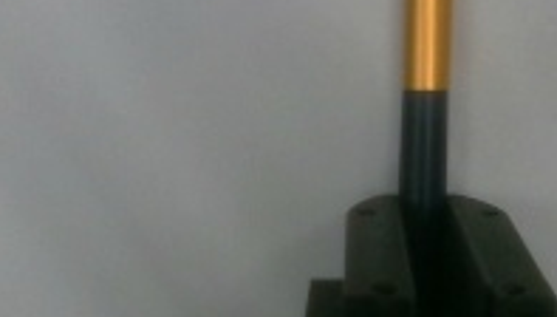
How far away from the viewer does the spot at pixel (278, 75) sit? The depth is 0.110 metres.
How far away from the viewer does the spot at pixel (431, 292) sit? The depth is 0.092 metres.
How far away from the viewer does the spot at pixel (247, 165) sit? The depth is 0.114 metres.
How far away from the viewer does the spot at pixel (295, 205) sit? The depth is 0.113 metres.
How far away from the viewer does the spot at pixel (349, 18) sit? The depth is 0.107 metres.
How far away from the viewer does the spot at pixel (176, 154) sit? The depth is 0.116 metres.
